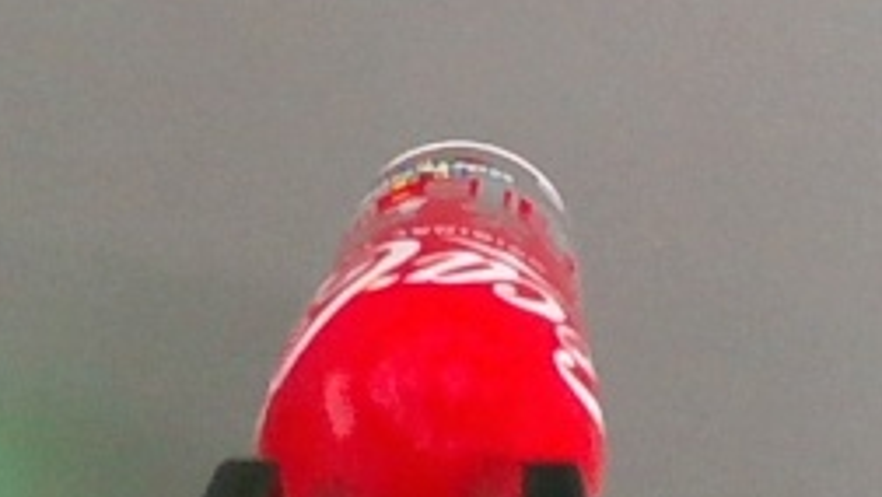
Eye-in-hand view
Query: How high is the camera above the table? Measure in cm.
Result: 68.8
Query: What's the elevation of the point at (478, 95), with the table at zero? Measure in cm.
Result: 0.0
